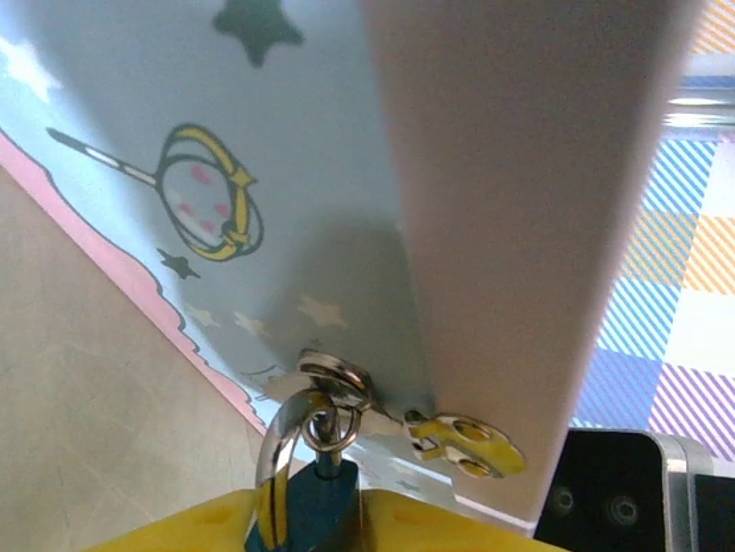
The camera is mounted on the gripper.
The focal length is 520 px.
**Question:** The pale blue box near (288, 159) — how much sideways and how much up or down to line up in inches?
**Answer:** left: 0.1 / up: 2.5

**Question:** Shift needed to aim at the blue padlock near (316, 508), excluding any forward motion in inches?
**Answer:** right: 0.0 / up: 0.5

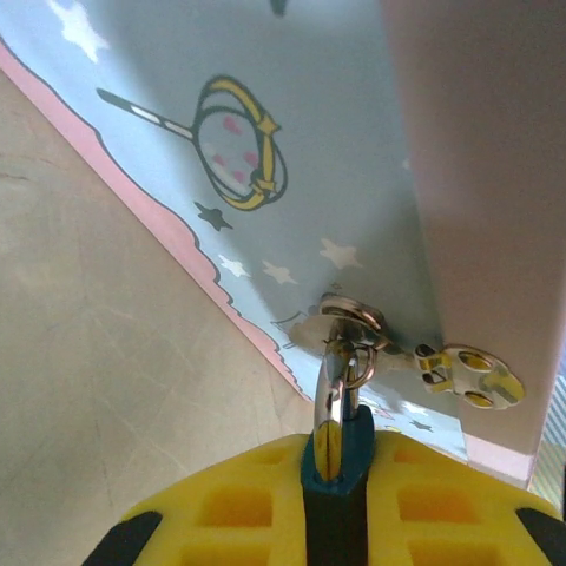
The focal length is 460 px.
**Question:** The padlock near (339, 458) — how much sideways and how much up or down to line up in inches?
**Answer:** right: 0.0 / up: 0.6

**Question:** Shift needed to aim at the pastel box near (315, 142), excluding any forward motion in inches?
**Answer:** left: 0.1 / up: 2.5

